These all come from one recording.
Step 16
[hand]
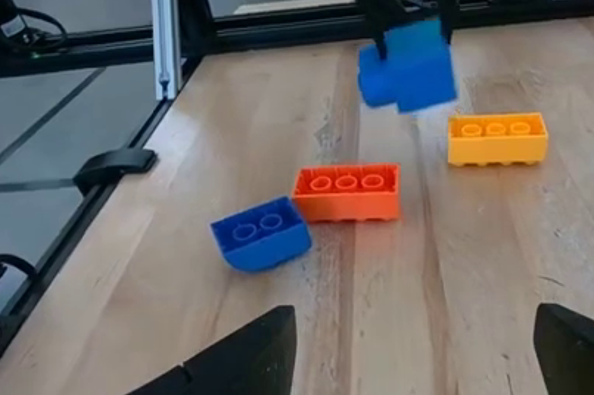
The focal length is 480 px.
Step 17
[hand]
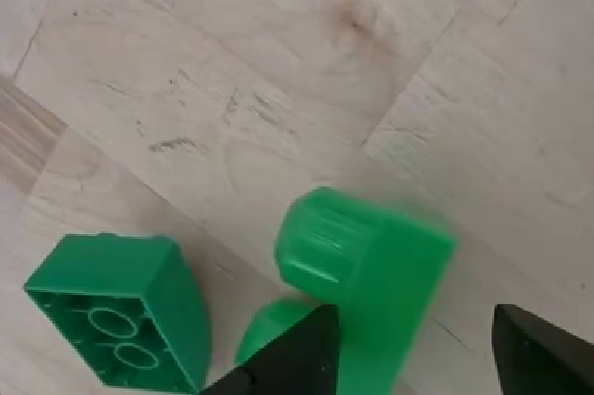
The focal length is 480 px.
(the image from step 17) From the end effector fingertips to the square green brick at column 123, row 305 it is 7.5 cm.
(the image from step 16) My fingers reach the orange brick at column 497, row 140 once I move 7.5 cm right, 0.8 cm up and 22.5 cm forward.
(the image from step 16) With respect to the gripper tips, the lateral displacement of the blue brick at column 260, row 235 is 7.2 cm left.
